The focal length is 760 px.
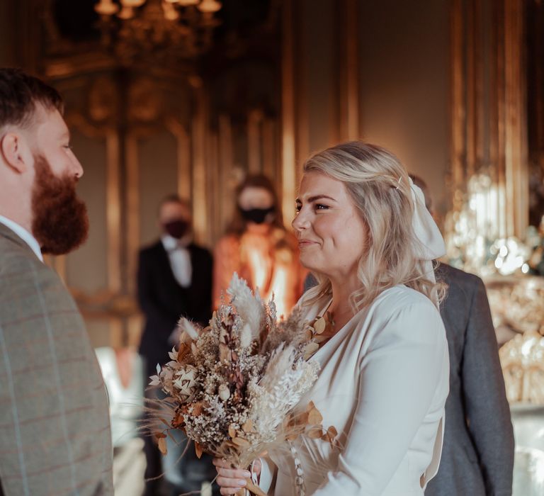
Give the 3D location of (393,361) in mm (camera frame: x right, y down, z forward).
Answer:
(237, 222, 1487)

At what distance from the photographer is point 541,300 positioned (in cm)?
448

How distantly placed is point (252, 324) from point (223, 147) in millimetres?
6694

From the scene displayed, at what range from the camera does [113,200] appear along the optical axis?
27.1 ft

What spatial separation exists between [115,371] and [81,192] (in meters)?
2.14

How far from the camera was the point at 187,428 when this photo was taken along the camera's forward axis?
4.97ft

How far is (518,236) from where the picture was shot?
528 centimetres

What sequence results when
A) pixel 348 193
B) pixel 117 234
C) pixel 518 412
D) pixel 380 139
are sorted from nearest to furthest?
pixel 348 193 → pixel 518 412 → pixel 380 139 → pixel 117 234

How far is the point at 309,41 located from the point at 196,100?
1.46 metres

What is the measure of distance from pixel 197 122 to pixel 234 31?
1.03 m

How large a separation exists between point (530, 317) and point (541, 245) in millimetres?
464

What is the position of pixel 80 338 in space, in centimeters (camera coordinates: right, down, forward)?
(-34, 16, 134)

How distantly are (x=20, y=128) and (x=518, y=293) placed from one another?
3628mm

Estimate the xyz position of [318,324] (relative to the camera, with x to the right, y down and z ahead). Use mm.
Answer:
(102, 169, 1682)

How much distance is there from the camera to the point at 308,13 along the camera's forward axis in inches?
294

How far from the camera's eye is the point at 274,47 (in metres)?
7.64

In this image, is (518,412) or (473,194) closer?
(518,412)

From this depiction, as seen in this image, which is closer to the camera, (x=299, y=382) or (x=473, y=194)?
(x=299, y=382)

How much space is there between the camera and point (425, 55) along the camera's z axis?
6555mm

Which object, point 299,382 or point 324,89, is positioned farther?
point 324,89

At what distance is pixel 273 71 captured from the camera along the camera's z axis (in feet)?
25.4

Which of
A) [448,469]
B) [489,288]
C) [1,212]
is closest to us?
[1,212]

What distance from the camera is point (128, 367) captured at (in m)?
7.46
